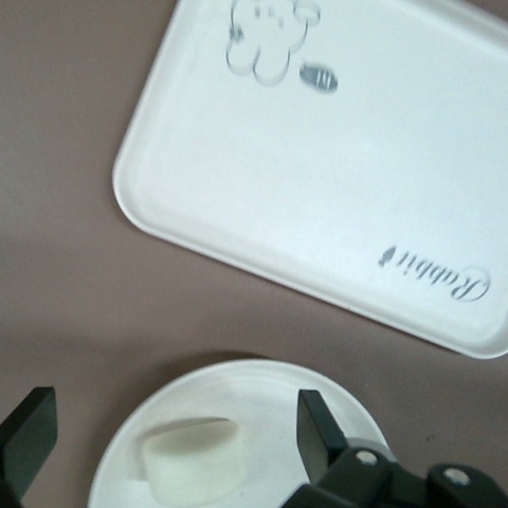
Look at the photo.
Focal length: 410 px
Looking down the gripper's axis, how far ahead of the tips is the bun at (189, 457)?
7.1cm
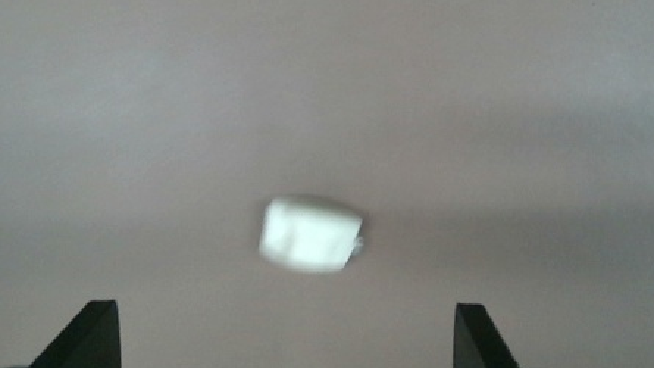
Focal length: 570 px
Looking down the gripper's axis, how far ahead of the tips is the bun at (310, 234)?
20.9cm
